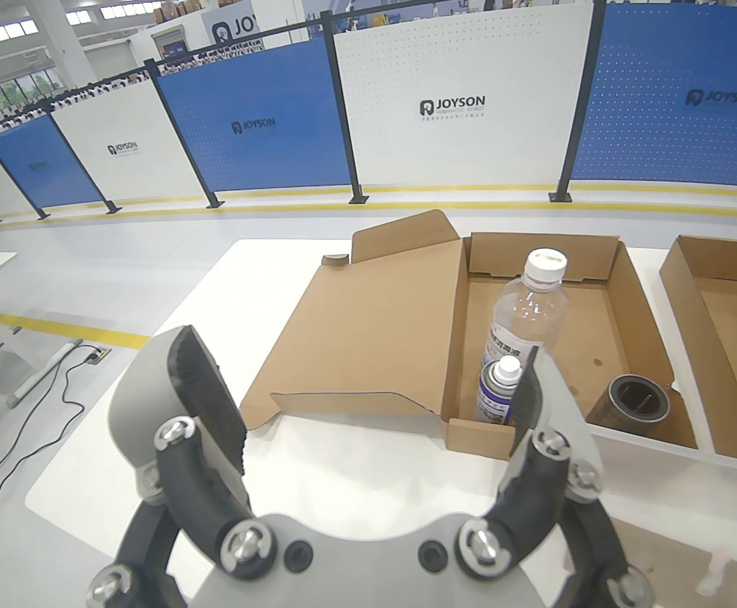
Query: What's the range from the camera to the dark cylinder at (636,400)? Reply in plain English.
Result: Around 28.7 cm.
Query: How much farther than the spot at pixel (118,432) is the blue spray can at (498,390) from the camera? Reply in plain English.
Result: Approximately 19.5 cm.
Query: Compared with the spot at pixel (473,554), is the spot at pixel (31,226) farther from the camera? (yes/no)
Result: yes
